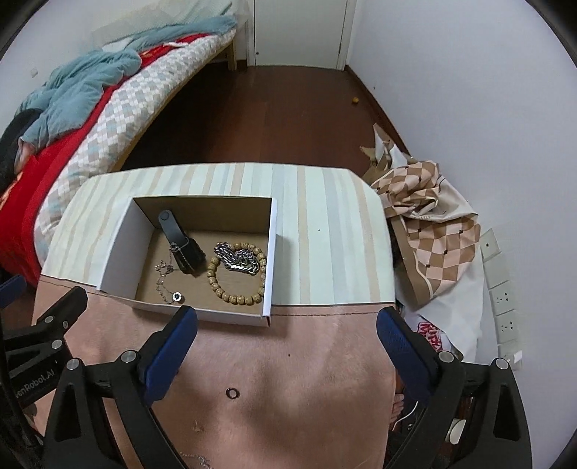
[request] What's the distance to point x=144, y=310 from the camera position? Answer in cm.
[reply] The depth of point x=144, y=310 is 22.0 centimetres.
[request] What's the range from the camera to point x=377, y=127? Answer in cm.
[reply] Measured from the camera, point x=377, y=127 is 77.8 centimetres away.
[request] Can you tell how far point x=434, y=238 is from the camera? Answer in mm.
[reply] Seen from the camera, point x=434, y=238 lies at a depth of 580 millimetres.
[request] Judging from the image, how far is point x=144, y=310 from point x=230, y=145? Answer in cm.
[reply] A string stretched from point x=144, y=310 to point x=230, y=145 would measure 98.1 centimetres.
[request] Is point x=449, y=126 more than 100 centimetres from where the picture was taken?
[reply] no
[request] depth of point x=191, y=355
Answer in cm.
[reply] The range from the camera to point x=191, y=355 is 20.3 centimetres.
